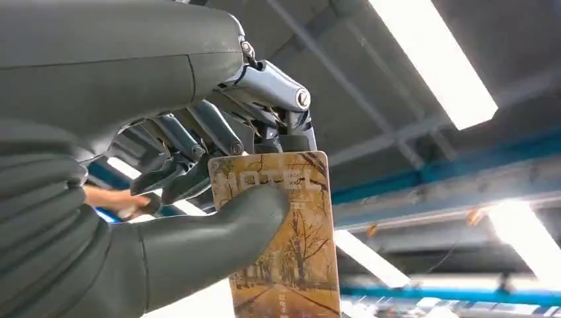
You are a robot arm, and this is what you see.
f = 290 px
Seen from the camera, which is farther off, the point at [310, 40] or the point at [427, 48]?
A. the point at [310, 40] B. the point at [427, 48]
A
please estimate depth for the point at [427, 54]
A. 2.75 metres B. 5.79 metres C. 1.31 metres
C
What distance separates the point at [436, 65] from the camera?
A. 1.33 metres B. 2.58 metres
A
